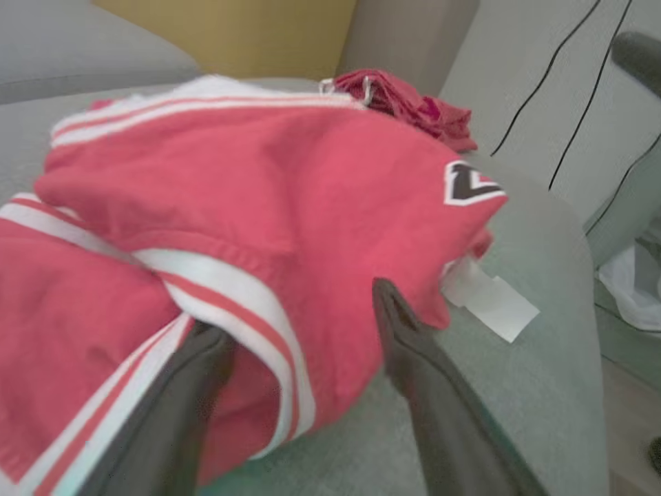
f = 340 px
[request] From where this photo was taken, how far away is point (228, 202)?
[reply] around 3.9 inches
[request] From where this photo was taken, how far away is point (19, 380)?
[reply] around 3.4 inches
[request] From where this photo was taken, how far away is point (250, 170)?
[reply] around 4.3 inches
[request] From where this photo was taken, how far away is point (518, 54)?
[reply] around 32.6 inches
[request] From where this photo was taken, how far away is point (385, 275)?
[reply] around 4.4 inches
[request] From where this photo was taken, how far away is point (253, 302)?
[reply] around 3.3 inches
